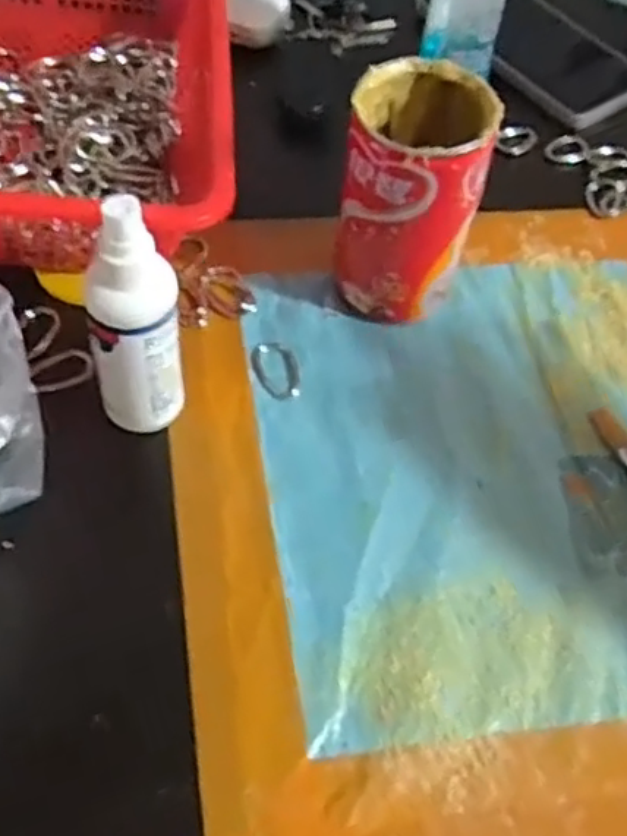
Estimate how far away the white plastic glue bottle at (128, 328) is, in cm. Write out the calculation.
Opposite edges: (126, 193), (139, 433)
Real size ≈ 10.2 cm
Size in the image = √((139 - 126)² + (433 - 193)²) = 240 px
Focal length ≈ 890 px
Depth = focal length × real size / size in the image = 890 × 10.2 / 240 = 37.8 cm
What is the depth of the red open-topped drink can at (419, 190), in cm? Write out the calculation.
Opposite edges: (430, 59), (400, 323)
Real size ≈ 13.1 cm
Size in the image = √((430 - 400)² + (323 - 59)²) = 266 px
Depth = focal length × real size / size in the image = 890 × 13.1 / 266 = 43.8 cm
